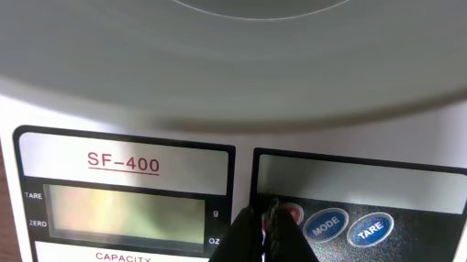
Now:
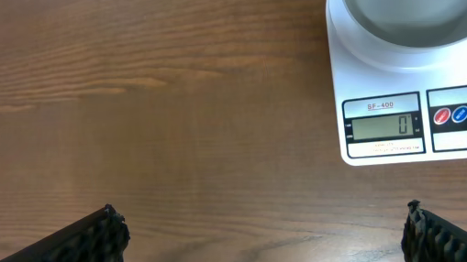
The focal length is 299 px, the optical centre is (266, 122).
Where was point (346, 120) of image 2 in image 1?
[27, 181]
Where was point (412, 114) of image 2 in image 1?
[207, 203]
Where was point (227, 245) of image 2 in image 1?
out of view
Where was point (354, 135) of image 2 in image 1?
[50, 222]
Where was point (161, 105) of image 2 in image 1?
out of view
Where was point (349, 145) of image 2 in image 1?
[37, 243]
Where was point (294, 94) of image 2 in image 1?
out of view
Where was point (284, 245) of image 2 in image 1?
out of view
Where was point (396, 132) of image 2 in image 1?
[161, 236]
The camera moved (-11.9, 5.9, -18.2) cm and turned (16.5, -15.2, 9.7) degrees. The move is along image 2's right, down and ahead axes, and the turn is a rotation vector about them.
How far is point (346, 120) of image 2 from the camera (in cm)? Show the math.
Match in image 1: (27, 181)
Lens distortion: small
Without the rotation = (27, 181) rotated by (-16.5, 15.2, -9.7) degrees = (137, 294)
Shift in x = 137 - 346 = -209 px
Pixels from centre = 137 - 266 = -129 px
Depth = (focal length * move right - pixels from centre * move ahead) / shift = (299 * (-11.9) - (-129) * (-18.2)) / (-209) = (-3558.1 - 2347.8) / (-209) = -5905.9 / (-209) = 28.3 cm
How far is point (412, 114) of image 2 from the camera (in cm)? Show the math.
Match in image 1: (207, 203)
Lens distortion: small
Without the rotation = (207, 203) rotated by (-16.5, 15.2, -9.7) degrees = (309, 308)
Shift in y = 308 - 114 = 194 px
Pixels from centre = 308 - 122 = 186 px
Depth = (focal length * move down - pixels from centre * move ahead) / shift = (299 * 5.9 - 186 * (-18.2)) / 194 = (1764.1 - (-3385.2)) / 194 = 5149.3 / 194 = 26.5 cm
